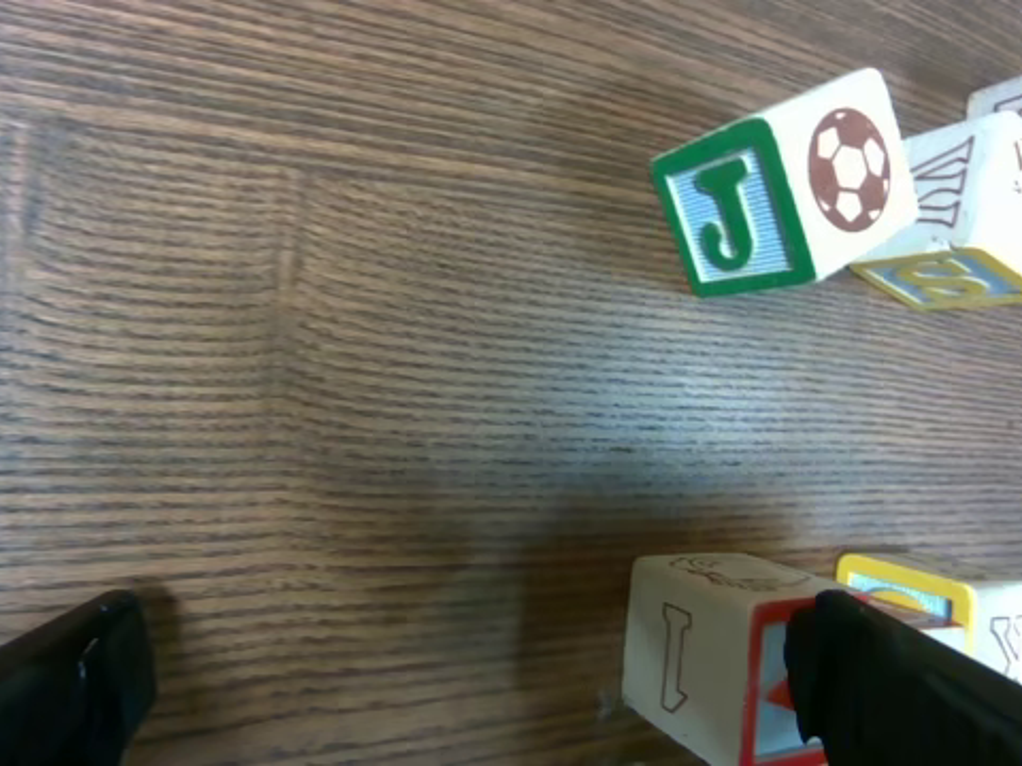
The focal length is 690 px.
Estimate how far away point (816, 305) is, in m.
0.157
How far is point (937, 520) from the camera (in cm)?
17.8
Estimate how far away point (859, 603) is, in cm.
8.7
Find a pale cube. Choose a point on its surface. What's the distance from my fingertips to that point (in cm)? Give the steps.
Where the fingertips would meet: at (471, 628), depth: about 9.5 cm
Pale cube: at (976, 213), depth: about 13.6 cm
Forward = object depth - fingertip depth = 13.6 - 9.5 = 4.1 cm
Right of the fingertips: about 10.0 cm
Down from the fingertips: about -6.8 cm
Total distance = sqrt(forward^2 + right^2 + down^2) = sqrt(4.1^2 + 10.0^2 + (-6.8)^2) = 12.8 cm
